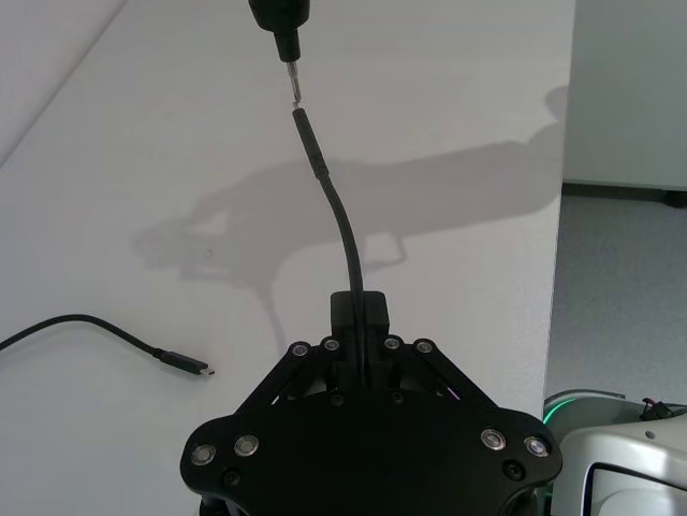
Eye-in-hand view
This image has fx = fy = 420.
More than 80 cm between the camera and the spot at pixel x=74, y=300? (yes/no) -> no
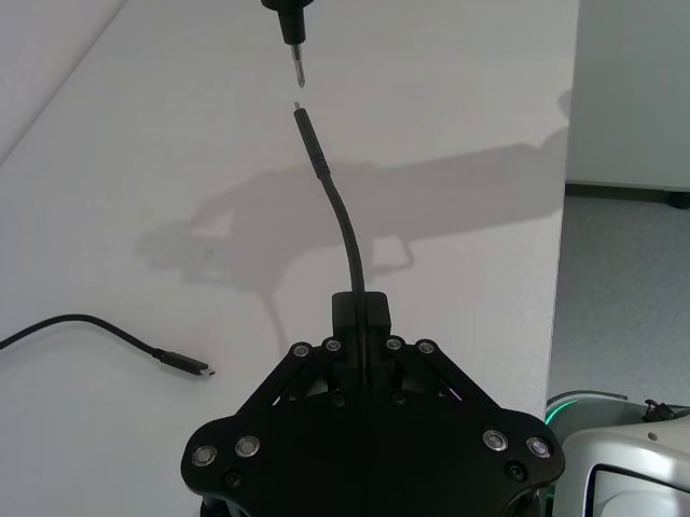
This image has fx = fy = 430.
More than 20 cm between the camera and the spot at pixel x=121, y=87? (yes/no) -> yes
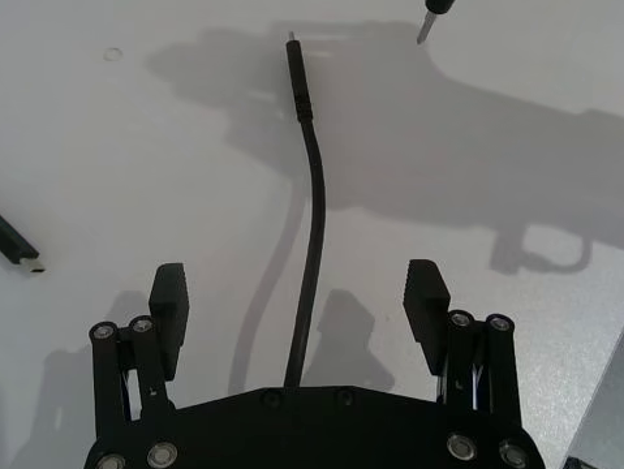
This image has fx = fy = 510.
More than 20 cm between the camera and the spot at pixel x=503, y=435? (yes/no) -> no
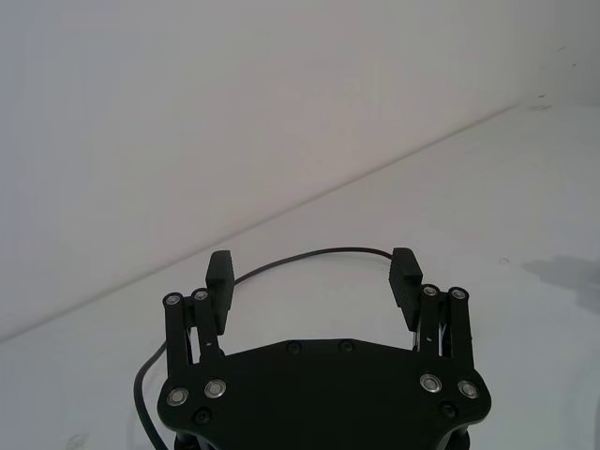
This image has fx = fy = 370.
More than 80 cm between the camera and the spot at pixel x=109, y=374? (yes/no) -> no
